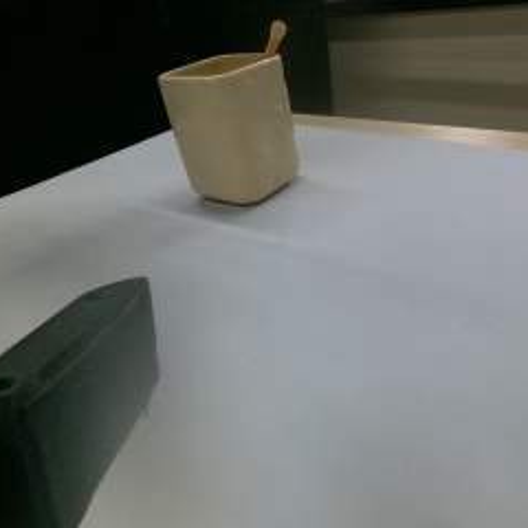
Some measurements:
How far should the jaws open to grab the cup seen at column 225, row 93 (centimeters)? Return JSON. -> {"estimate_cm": 9.8}
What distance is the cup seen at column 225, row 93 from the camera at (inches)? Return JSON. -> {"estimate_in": 14.0}
